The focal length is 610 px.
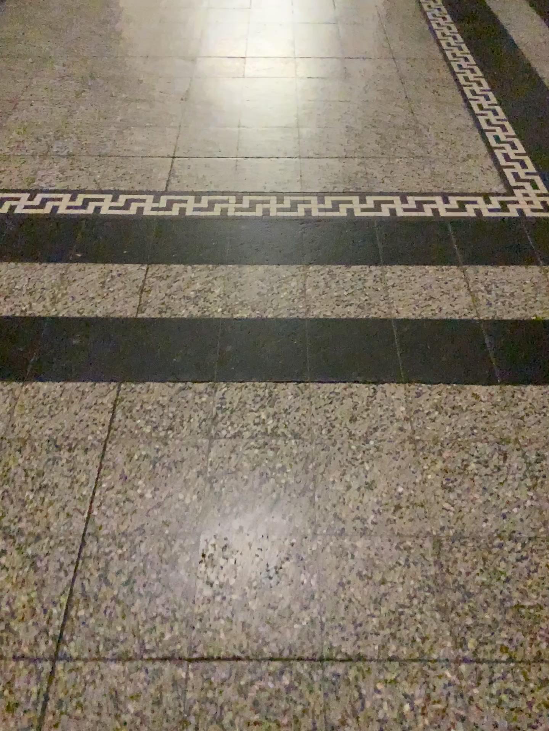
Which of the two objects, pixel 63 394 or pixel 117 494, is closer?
pixel 117 494

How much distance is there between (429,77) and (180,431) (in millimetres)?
1900

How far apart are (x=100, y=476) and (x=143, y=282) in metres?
0.56

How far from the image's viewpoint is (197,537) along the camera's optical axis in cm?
105

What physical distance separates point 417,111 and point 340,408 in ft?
4.65

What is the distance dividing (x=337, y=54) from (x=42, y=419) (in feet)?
6.80

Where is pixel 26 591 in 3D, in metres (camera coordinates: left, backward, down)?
(0.40, -0.99, 0.38)

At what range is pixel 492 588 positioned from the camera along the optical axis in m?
0.99

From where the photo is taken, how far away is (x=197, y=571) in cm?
101

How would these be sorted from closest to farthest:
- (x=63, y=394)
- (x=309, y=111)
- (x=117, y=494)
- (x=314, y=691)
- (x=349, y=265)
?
(x=314, y=691)
(x=117, y=494)
(x=63, y=394)
(x=349, y=265)
(x=309, y=111)

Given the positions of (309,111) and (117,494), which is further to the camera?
(309,111)

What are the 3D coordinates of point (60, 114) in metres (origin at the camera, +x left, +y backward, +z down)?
(0.76, -2.16, -0.87)

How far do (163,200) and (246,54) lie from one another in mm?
1151

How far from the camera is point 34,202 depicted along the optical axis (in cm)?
176

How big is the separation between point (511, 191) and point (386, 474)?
1114 millimetres

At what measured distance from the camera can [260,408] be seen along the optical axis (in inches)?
49.0

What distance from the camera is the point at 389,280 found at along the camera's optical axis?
1.53m

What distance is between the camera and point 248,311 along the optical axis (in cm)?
145

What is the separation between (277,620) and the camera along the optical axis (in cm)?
95

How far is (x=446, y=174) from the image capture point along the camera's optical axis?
6.17 ft

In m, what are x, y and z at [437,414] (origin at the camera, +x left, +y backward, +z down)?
(-0.33, -1.23, 0.11)

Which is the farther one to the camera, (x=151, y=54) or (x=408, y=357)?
(x=151, y=54)

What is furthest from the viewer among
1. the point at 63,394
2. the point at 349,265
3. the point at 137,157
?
the point at 137,157
